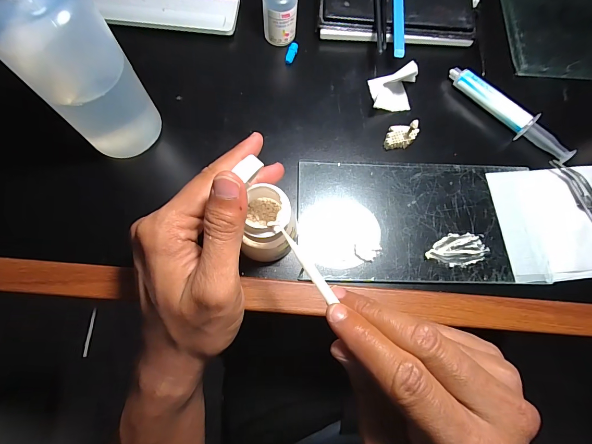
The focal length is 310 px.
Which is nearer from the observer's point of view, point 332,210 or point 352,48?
point 332,210

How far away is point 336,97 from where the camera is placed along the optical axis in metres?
0.293

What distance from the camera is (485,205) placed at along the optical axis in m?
0.263

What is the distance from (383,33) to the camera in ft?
0.931

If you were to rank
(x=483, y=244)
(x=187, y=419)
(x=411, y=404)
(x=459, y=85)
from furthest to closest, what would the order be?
(x=459, y=85), (x=483, y=244), (x=187, y=419), (x=411, y=404)

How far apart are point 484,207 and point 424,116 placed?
9.9 cm

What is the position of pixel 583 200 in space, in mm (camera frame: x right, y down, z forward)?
(240, -18, 261)

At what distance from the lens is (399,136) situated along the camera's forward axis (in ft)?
0.892

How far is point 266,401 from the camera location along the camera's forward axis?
420 mm

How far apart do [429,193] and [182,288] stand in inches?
8.22

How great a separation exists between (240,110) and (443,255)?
0.704ft

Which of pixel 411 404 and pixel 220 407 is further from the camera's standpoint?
pixel 220 407

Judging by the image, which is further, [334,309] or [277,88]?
[277,88]

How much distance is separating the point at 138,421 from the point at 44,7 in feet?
0.772

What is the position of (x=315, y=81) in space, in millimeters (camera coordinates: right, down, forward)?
(18, -133, 297)

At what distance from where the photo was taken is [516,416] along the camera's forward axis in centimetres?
13.7

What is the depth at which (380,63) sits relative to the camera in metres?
0.306

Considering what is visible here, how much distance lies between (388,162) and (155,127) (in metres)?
0.202

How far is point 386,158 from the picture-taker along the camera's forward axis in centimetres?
27.5

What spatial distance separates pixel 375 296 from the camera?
238 mm

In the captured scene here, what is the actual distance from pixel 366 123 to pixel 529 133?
143 millimetres

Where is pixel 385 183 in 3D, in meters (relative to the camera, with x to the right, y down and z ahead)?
(0.076, -0.033, 0.266)

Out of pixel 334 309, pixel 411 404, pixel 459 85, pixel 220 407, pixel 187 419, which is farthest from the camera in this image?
pixel 220 407
